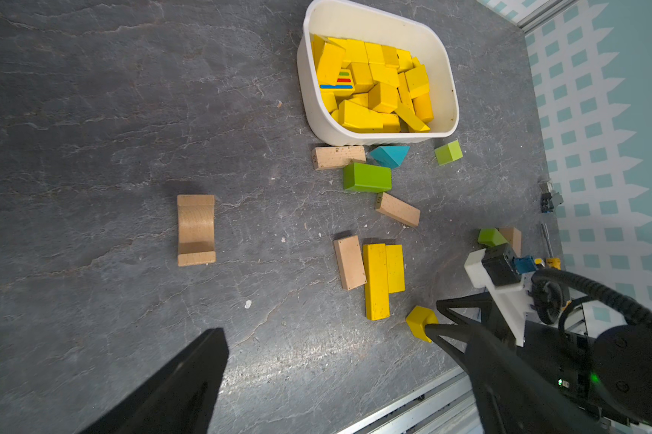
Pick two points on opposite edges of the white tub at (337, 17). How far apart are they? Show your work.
Physical span ≈ 17.1 cm
Edge pixels: (374, 8), (380, 144)
Span in pixels = sqrt((380 - 374)^2 + (144 - 8)^2) = 136 px
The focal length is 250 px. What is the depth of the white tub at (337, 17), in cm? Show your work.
Depth = focal length * physical span / span in pixels = 250 * 17.1 / 136 = 31.4 cm
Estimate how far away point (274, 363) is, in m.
0.267
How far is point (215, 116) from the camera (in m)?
0.274
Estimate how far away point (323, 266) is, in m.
0.311
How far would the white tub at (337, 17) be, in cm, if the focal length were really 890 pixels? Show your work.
Depth = focal length * physical span / span in pixels = 890 * 17.1 / 136 = 111.9 cm
